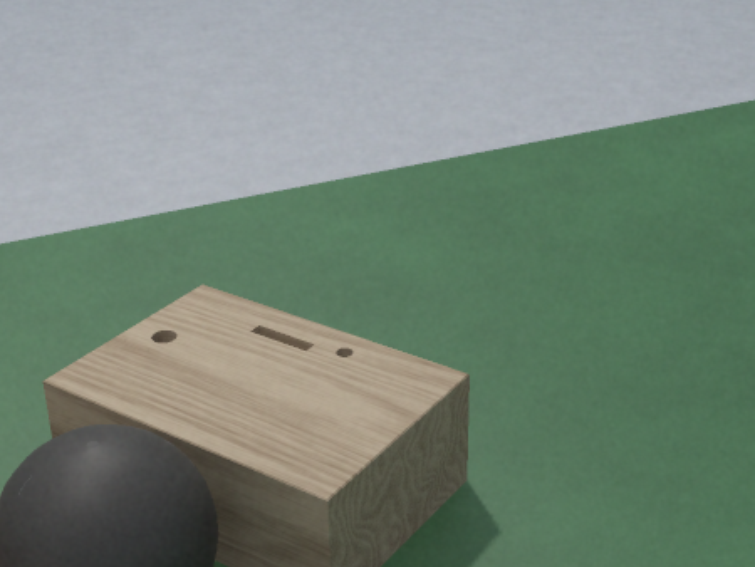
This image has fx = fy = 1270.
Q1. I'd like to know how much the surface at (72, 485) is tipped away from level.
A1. 25°

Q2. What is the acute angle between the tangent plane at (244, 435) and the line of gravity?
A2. 90°

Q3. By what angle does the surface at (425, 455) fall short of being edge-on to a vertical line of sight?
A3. 0°

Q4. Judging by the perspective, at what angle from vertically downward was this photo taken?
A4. 62°

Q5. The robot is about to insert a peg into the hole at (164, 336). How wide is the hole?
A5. 0.9 cm

